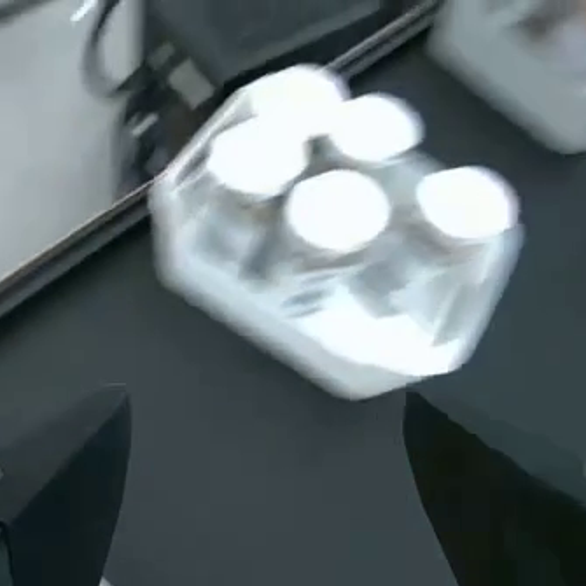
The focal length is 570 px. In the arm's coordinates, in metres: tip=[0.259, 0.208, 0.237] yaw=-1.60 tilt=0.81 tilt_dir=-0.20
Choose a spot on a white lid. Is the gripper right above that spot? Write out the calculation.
White lid: at (336, 212)
Going straight down, the gripper lands at: (161, 533)
Offset right in the picture ≈ 0.075 m
Offset up in the picture ≈ 0.149 m
Picture right, in the arm's axes = (cos(yaw), sin(yaw)) = (cos(-1.60), sin(-1.60)) = (-0.029, -1.000)
Picture up, in the arm's axes = (-sin(yaw), cos(yaw)) = (1.000, -0.029)
Move = offset right × picture right + offset up × picture up = 0.075 × (-0.029, -1.000) + 0.149 × (1.000, -0.029) = (0.147, -0.079) m
Target = tip + move = (0.259, 0.208) + (0.147, -0.079) = (0.406, 0.129) m
Length of the move = √(0.147² + (-0.079)²) = 0.167 m
Lined up (within 0.02 m)? 0.167 ≥ 0.02, so no
